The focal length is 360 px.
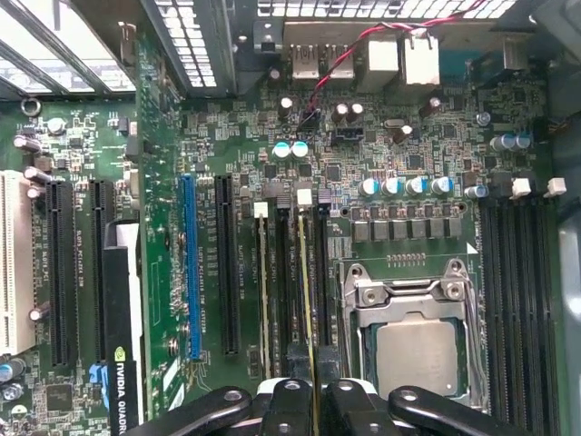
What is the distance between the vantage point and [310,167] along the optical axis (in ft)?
0.630

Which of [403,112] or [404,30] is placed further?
[403,112]

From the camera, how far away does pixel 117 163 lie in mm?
184

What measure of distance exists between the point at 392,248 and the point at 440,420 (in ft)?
0.366

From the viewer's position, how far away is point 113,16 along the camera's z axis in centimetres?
11.5

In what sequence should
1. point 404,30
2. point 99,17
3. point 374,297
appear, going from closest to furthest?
point 99,17 < point 404,30 < point 374,297

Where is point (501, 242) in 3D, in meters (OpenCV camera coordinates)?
(0.119, 0.010, 0.200)

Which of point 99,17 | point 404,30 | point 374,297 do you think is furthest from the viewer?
point 374,297

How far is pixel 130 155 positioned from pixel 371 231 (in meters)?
0.122

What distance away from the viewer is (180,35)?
0.425ft

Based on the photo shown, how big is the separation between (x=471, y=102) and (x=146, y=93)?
17.3cm

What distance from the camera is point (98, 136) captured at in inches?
7.24

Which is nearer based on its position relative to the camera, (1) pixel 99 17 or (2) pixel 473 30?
(1) pixel 99 17

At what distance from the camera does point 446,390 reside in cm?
18.9

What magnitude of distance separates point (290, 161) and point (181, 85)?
6.5 cm

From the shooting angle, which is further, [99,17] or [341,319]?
[341,319]

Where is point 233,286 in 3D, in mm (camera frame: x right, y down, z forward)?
(-28, 32, 180)

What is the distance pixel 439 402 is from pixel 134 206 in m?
0.117

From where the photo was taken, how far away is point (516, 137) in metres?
0.195

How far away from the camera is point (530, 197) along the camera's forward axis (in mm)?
193

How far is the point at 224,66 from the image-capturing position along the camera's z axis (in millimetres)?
158

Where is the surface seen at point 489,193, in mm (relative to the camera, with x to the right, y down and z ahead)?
(109, -16, 195)

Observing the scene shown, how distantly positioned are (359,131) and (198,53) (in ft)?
0.284
